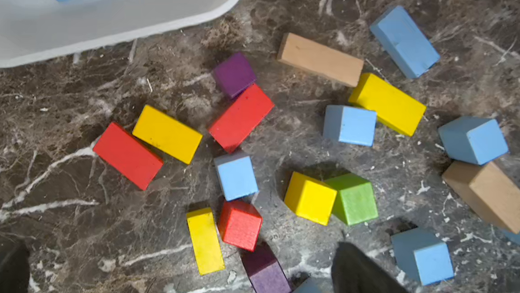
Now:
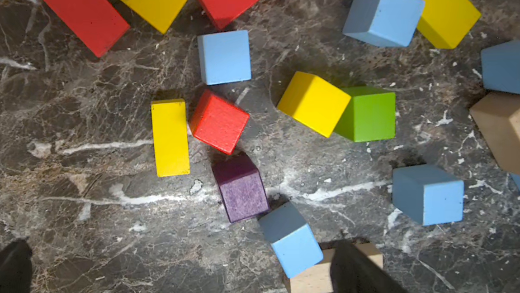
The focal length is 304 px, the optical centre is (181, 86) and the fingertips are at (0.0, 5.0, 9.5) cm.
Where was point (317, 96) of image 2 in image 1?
[311, 194]
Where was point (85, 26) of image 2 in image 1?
[132, 170]
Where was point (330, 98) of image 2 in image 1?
[321, 194]
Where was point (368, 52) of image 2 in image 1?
[346, 147]
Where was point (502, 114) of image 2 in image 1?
[464, 181]
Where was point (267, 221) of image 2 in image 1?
out of view
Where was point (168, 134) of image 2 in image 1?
[203, 239]
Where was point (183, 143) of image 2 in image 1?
[215, 244]
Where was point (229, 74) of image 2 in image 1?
[241, 192]
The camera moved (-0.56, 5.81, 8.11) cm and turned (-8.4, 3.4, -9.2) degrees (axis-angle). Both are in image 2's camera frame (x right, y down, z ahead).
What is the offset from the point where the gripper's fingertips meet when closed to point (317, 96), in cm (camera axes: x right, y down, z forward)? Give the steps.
Match in image 1: (311, 194)
Lens distortion: small, but non-square pixels can throw off triangulation
Depth ≈ 19.9 cm
Right of the camera = (x − centre x) × depth / focal length = (317 − 181) × 19.9 / 304 = 8.9 cm
Down from the camera = (y − centre y) × depth / focal length = (96 − 86) × 19.9 / 304 = 0.7 cm
Offset = (right, down, depth) − fingertips = (8.9, 0.7, 19.9) − (0.0, 5.0, 9.5) = (8.9, -4.3, 10.4) cm
Is that point where the fingertips would close? no
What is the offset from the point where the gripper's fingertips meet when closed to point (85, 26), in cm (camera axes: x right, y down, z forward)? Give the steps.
Match in image 1: (132, 170)
Lens distortion: small, but non-square pixels can throw off triangulation
Depth ≈ 19.8 cm
Right of the camera ≈ -6.3 cm
Down from the camera ≈ -3.7 cm
Offset = (right, down, depth) − fingertips = (-6.3, -3.7, 19.8) − (0.0, 5.0, 9.5) = (-6.3, -8.7, 10.3) cm
Is that point where the fingertips would close? no
